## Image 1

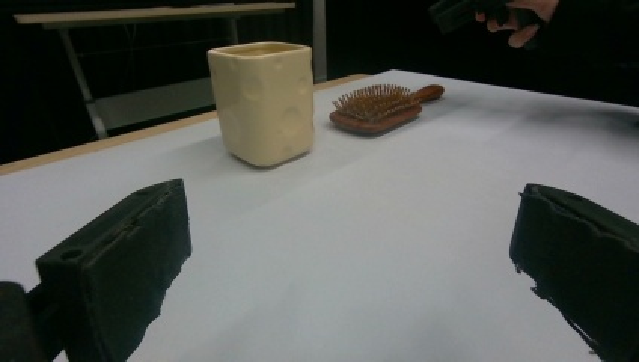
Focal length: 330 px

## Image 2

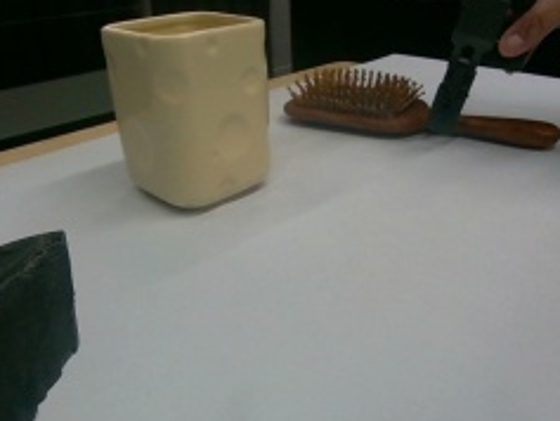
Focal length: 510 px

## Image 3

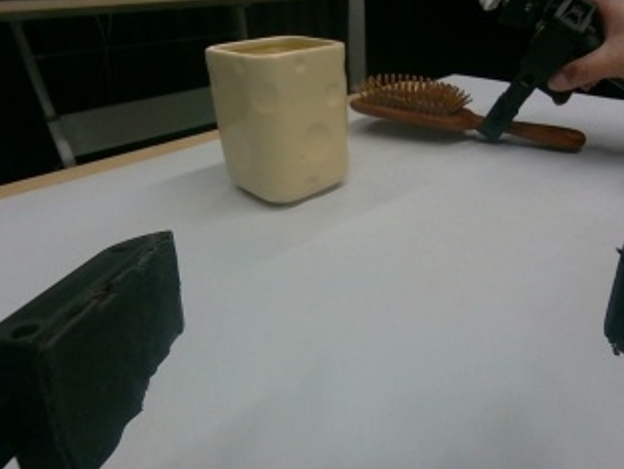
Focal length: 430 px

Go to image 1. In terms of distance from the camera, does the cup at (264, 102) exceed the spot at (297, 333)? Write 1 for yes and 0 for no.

1

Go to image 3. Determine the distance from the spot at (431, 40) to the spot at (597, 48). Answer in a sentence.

The distance separating the spot at (431, 40) and the spot at (597, 48) is roughly 48.0in.

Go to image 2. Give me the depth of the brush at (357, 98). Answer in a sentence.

As far as I can tell, the brush at (357, 98) is 18.1in from the camera.

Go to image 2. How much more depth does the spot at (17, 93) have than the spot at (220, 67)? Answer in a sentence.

Subtracting the depth of the spot at (220, 67) from that of the spot at (17, 93) gives 52.5in.

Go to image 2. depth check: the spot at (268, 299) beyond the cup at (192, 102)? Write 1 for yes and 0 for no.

0

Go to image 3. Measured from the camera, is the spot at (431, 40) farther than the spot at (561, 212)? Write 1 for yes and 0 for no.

1

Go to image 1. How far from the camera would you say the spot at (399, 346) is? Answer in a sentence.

The spot at (399, 346) sits 6.6in from the camera.

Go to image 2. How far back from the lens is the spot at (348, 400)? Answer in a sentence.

In camera coordinates, the spot at (348, 400) has a depth of 7.7in.

